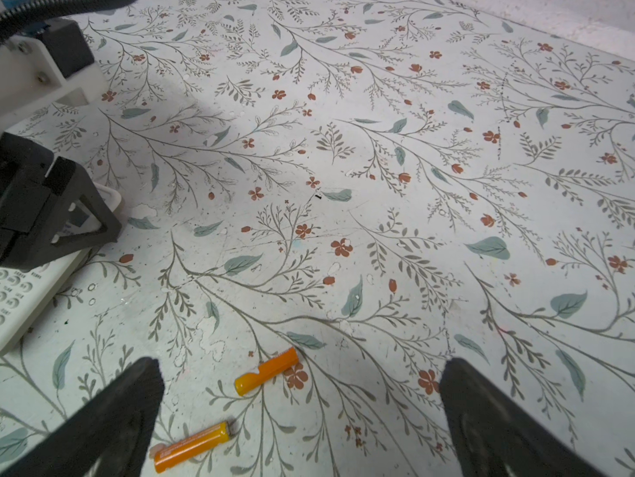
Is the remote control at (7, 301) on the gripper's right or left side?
left
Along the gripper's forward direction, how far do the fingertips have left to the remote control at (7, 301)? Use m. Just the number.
0.096
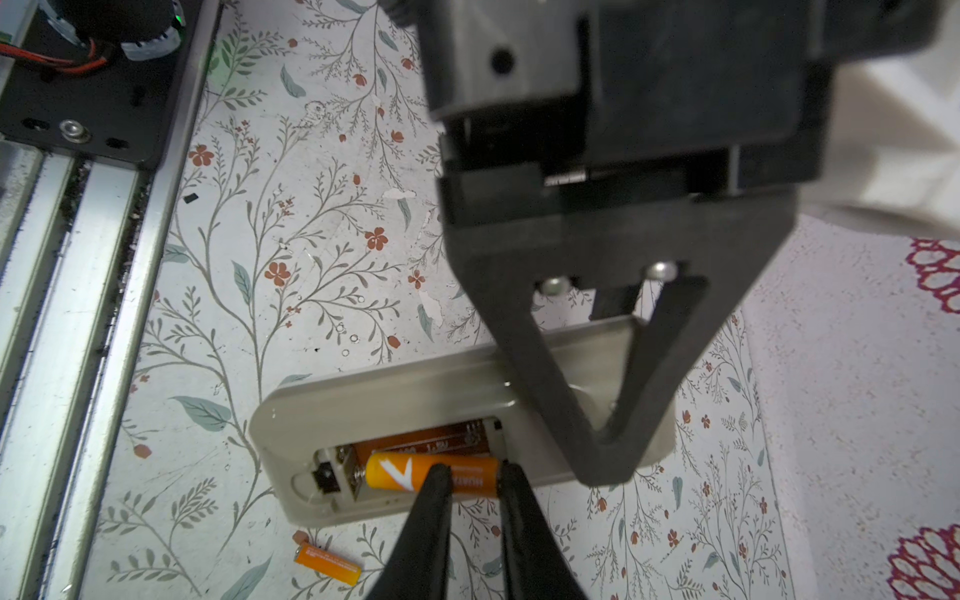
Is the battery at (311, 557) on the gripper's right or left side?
left
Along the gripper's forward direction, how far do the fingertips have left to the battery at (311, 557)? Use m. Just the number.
0.058
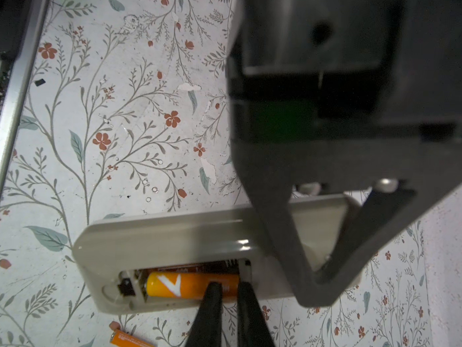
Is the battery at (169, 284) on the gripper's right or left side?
left
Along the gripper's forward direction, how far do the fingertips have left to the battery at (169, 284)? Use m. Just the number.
0.005
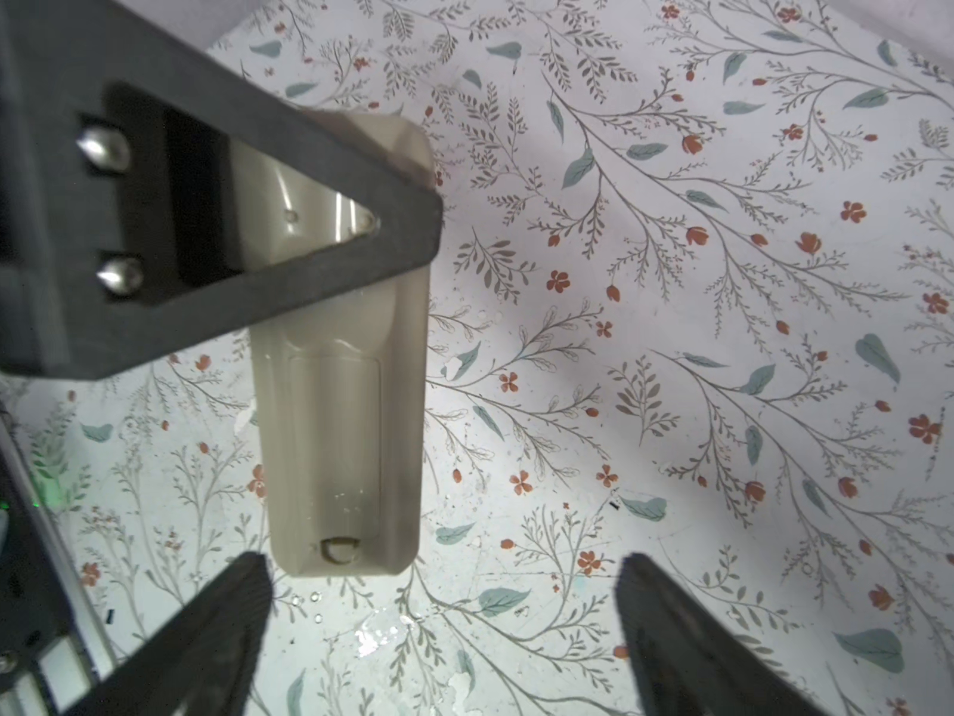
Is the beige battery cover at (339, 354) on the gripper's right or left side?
left
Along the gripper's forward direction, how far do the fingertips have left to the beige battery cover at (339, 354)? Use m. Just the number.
0.031
